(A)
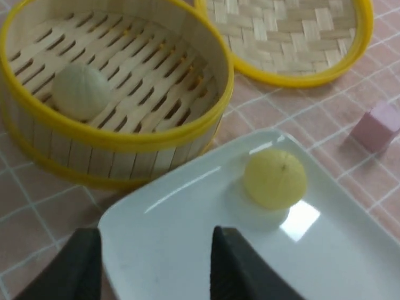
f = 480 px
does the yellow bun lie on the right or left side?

Right

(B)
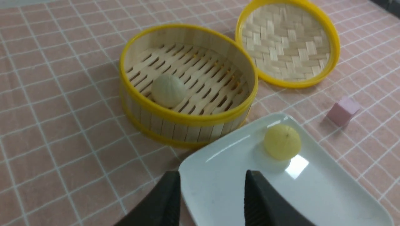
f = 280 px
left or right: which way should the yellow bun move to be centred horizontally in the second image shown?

Left

